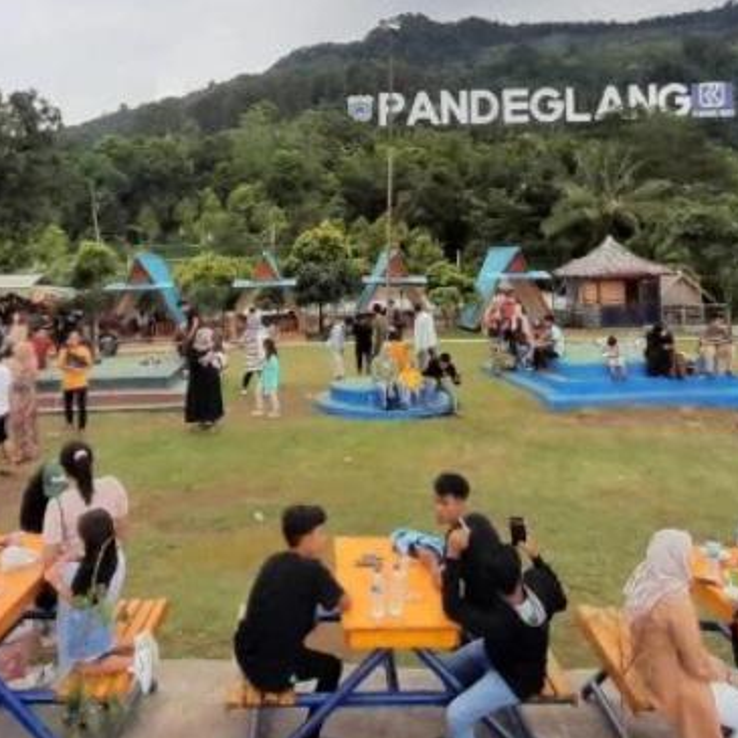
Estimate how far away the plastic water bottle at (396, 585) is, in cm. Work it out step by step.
Endpoints: (400, 559), (395, 617)
Real span ≈ 26.6 cm
Span in pixels = sqrt((400 - 395)^2 + (617 - 559)^2) = 58 px
Focal length ≈ 880 px
Distance = focal length * real span / span in pixels = 880 * 26.6 / 58 = 403.6 cm
